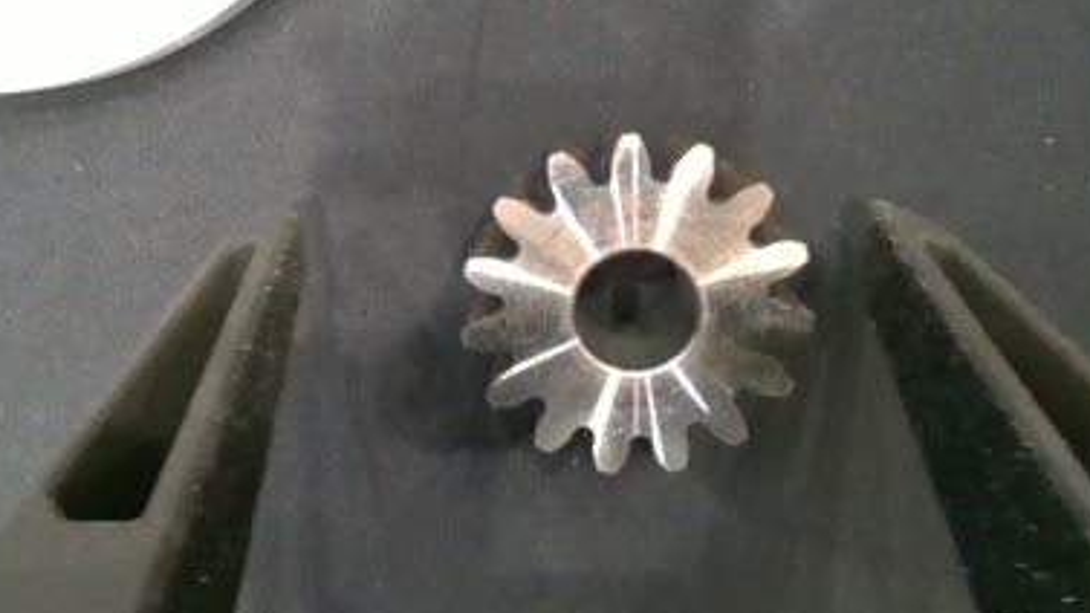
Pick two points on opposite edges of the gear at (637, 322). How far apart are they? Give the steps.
Actual size: about 3.9 cm
Edges: (629, 134), (642, 437)
Size in pixels = sqrt((642 - 629)^2 + (437 - 134)^2) = 303 px
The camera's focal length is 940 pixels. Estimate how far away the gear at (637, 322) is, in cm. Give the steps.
Depth = focal length * actual size / size in pixels = 940 * 3.9 / 303 = 12.1 cm
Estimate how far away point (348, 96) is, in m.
0.135
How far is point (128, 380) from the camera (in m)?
0.091
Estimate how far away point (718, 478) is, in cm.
14.3
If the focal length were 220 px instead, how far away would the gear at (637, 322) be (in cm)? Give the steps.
Depth = focal length * actual size / size in pixels = 220 * 3.9 / 303 = 2.8 cm
